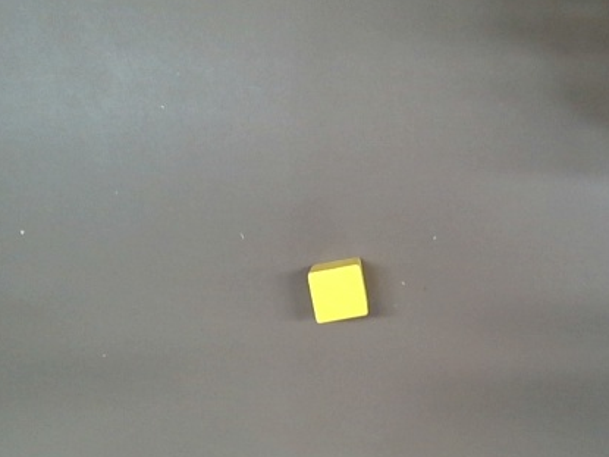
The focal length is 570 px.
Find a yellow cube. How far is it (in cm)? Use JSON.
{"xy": [338, 288], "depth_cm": 53.0}
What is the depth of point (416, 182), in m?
0.558
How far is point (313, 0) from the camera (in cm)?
52.3
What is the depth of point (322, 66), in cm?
53.5
